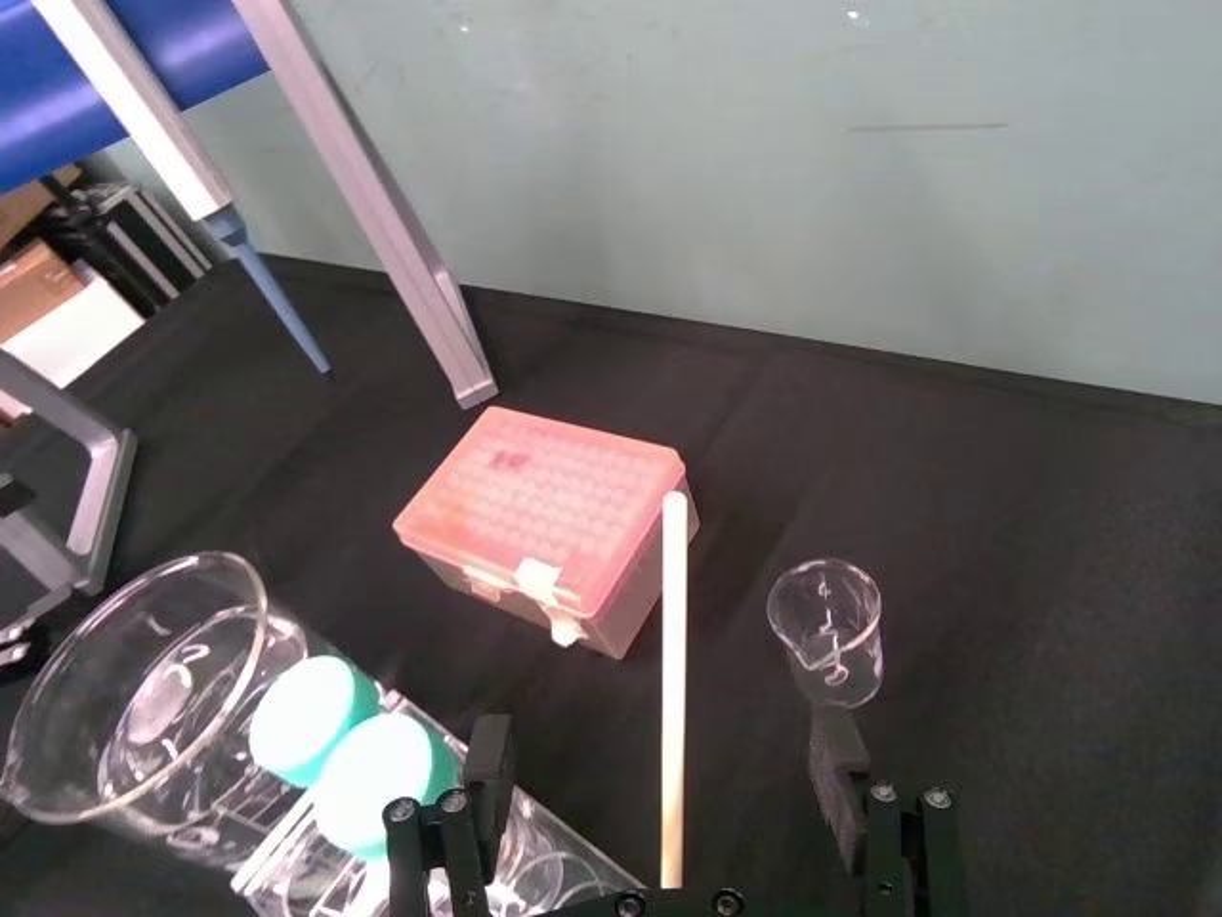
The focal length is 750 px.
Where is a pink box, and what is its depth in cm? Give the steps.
Location: (537, 516)
Edges: (513, 612), (561, 423)
Size in pixels = sqrt((561 - 513)**2 + (612 - 423)**2) = 195 px
Physical size ~ 9.1 cm
Depth = focal length * physical size / size in pixels = 750 * 9.1 / 195 = 35.0 cm
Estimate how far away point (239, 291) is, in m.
0.715
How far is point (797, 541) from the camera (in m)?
0.346
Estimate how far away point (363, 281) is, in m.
0.650
